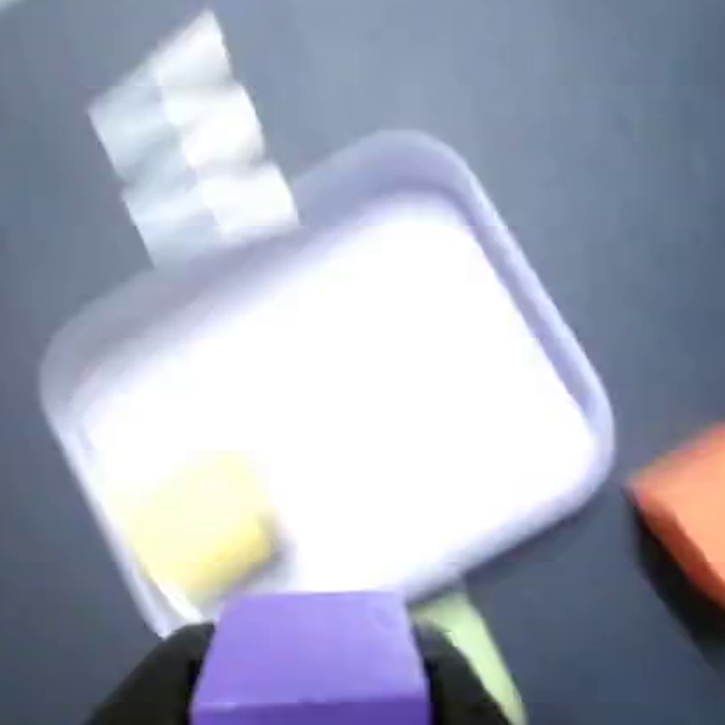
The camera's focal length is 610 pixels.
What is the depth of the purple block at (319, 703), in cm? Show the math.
True size ≈ 3.1 cm
Endpoints: (191, 703), (431, 703)
Size in pixels = 431 − 191 = 240 px
Depth = focal length × true size ÷ size in pixels = 610 × 3.1 ÷ 240 = 7.9 cm
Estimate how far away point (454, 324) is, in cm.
16.4
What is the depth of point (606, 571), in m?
0.158
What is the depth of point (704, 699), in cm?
15.5
